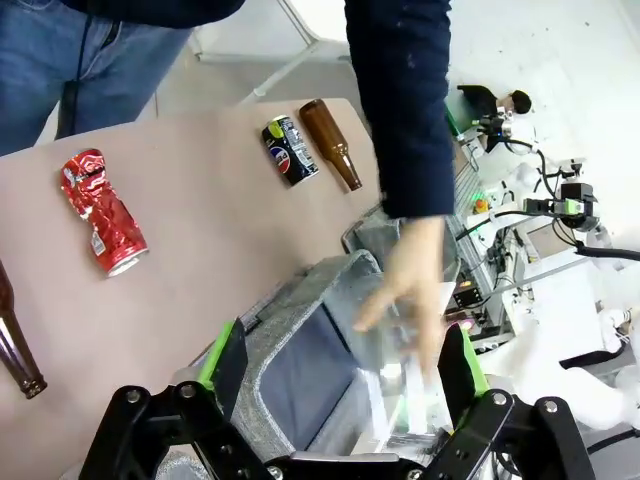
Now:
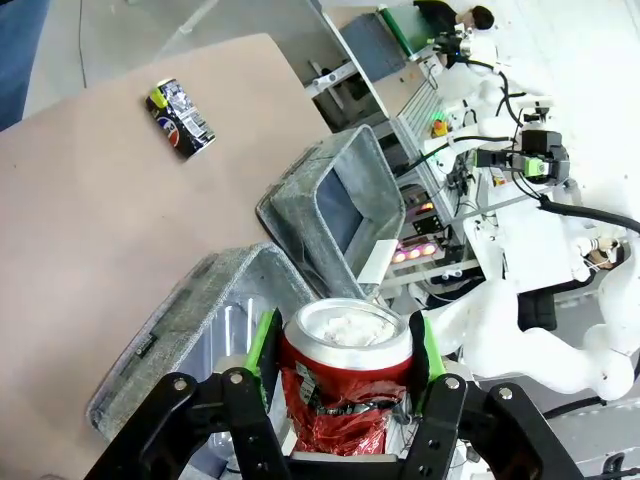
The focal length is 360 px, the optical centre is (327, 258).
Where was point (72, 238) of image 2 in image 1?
[204, 219]
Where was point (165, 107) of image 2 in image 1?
[281, 138]
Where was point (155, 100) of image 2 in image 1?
[272, 131]
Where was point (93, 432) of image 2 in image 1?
hidden
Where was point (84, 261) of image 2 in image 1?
[211, 240]
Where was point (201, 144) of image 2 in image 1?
[309, 173]
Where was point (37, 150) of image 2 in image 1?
[179, 143]
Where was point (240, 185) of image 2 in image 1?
[330, 217]
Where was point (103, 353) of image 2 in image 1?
[213, 322]
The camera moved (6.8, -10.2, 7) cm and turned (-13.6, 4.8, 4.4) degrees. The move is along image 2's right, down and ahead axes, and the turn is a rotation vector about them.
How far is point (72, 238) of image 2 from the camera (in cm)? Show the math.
Same point in image 1: (204, 219)
Lens distortion: too large to triangulate
Estimated depth ≈ 28.8 cm
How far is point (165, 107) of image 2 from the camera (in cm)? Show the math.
Same point in image 1: (281, 138)
Lens distortion: too large to triangulate
Estimated depth ≈ 38.8 cm
